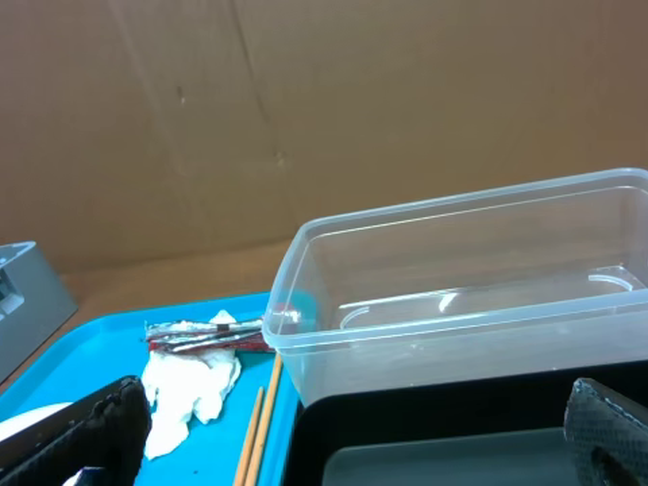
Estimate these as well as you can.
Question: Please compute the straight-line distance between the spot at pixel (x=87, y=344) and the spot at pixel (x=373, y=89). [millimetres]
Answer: 453 millimeters

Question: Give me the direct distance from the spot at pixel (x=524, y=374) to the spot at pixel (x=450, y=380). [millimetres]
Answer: 46 millimeters

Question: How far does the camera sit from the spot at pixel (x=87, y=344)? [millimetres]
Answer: 513 millimeters

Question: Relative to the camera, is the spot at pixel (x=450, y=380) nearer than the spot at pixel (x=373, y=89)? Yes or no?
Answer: yes

